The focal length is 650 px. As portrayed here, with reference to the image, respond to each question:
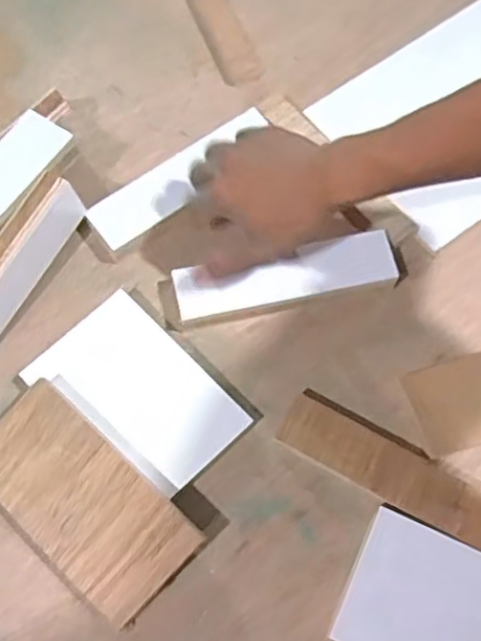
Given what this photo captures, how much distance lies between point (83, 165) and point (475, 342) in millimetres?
425

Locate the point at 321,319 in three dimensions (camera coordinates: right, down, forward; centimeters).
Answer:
(7.4, 0.0, 60.4)

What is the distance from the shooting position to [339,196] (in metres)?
0.480

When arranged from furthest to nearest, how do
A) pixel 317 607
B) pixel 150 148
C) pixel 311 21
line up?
pixel 311 21, pixel 150 148, pixel 317 607

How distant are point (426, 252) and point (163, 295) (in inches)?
10.00

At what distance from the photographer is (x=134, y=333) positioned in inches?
23.17

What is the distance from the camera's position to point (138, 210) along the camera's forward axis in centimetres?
63.4

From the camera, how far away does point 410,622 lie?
49.4cm

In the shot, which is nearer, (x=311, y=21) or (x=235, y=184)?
(x=235, y=184)

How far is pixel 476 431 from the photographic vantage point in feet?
1.889

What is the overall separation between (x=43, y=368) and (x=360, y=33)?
1.721 feet

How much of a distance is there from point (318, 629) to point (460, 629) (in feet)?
0.361

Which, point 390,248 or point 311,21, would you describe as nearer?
point 390,248

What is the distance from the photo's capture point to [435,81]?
0.733m

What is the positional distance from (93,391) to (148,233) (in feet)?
0.542

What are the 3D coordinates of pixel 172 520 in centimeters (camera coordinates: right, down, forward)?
(-5.3, 15.7, 49.6)

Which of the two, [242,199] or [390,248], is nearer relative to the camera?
[242,199]

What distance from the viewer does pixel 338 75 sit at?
76.6cm

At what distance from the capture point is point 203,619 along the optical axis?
1.647ft

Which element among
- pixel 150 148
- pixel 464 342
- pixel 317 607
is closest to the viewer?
pixel 317 607

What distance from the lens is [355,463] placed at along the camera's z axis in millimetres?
546

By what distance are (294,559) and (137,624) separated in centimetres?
13.8

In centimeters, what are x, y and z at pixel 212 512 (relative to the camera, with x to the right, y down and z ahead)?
(-2.4, 16.3, 53.9)
